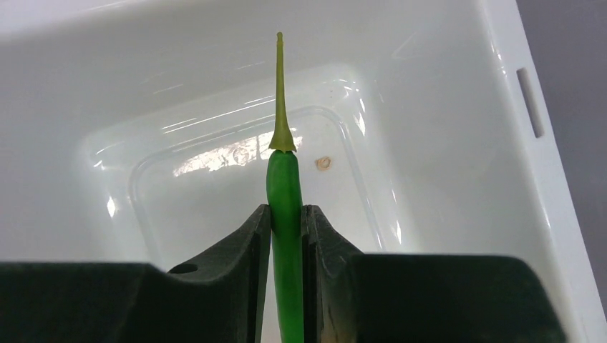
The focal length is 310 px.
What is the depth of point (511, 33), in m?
0.158
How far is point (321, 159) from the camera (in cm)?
28.9
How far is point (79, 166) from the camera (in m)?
0.251
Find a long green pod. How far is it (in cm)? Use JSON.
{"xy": [283, 189], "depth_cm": 13.7}
